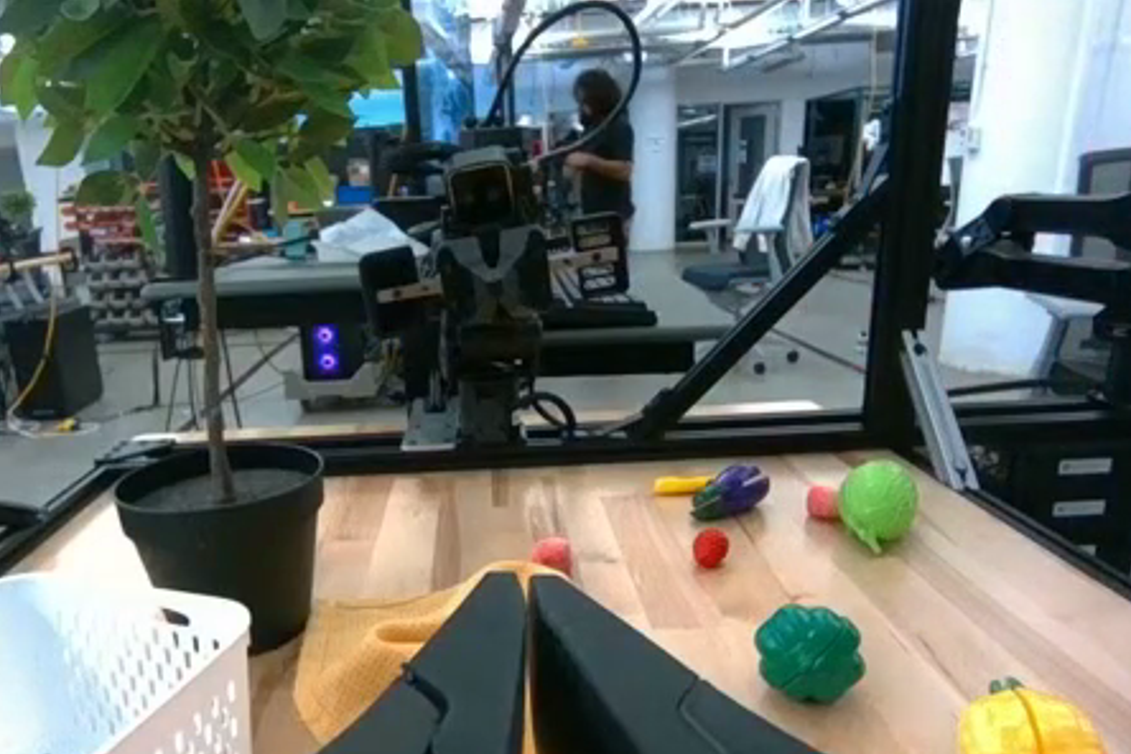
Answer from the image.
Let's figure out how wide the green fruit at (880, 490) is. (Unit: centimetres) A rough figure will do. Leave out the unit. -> 5
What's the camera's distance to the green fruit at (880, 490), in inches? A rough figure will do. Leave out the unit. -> 23
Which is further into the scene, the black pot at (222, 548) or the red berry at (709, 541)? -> red berry
